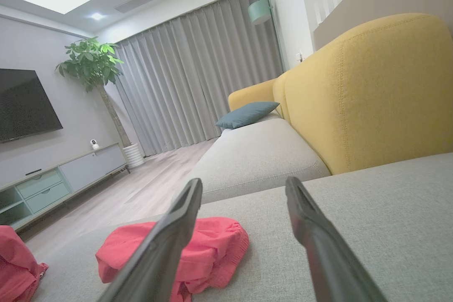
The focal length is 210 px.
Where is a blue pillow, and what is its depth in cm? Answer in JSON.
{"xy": [245, 115], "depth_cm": 171.4}
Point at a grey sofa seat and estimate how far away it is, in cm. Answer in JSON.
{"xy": [417, 211], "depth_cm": 27.6}
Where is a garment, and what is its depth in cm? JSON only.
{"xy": [215, 250], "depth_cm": 24.7}
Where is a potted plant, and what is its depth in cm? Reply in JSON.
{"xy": [88, 66], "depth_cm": 282.1}
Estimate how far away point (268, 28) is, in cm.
321.8
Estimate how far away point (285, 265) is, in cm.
25.6
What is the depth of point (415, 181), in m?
0.341
